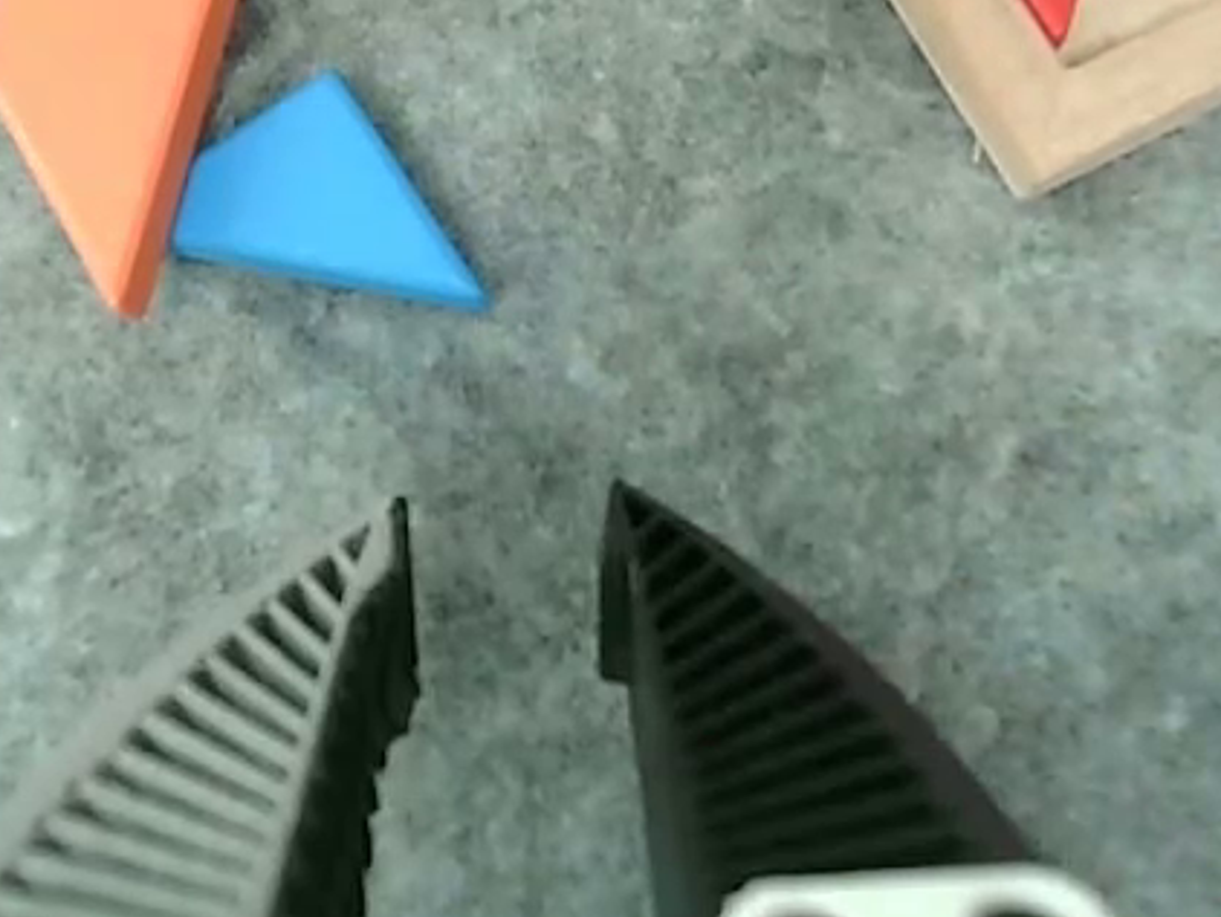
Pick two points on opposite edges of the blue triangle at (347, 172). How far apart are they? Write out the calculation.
Actual size ~ 2.1 cm
Edge pixels: (327, 285), (360, 106)
Size in the image = sqrt((360 - 327)**2 + (285 - 106)**2) = 182 px
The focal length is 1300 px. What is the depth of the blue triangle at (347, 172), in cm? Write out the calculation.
Distance = focal length * actual size / size in the image = 1300 * 2.1 / 182 = 15.0 cm
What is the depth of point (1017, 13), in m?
0.15
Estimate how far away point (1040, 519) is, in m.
0.15
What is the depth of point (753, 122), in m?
0.16
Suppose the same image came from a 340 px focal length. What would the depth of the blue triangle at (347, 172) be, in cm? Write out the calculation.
Distance = focal length * actual size / size in the image = 340 * 2.1 / 182 = 3.9 cm
